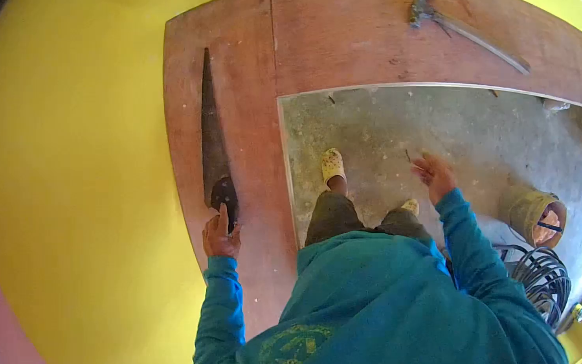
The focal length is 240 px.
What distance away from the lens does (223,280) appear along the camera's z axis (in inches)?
18.48

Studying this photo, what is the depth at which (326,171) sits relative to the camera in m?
1.216

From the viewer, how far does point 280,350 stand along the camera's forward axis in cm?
20.1

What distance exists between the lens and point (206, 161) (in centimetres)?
55.9

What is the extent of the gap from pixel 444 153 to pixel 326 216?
0.879 meters

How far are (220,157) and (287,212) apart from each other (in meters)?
0.204

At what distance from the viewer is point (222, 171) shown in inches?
21.79

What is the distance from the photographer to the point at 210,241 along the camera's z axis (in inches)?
20.08

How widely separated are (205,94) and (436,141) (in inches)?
43.56

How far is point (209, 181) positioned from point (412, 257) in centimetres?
46.5

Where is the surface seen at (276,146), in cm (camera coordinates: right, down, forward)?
(-3.3, -7.8, 53.1)

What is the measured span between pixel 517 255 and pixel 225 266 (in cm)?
165.9

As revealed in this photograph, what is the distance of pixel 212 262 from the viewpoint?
48.5cm

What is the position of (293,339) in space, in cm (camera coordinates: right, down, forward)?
(-0.2, 16.5, 21.7)

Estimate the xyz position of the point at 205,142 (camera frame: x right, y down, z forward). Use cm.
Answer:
(-20.4, -9.5, 55.2)

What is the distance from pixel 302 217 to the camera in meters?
1.325

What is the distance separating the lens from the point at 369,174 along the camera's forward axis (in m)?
1.211
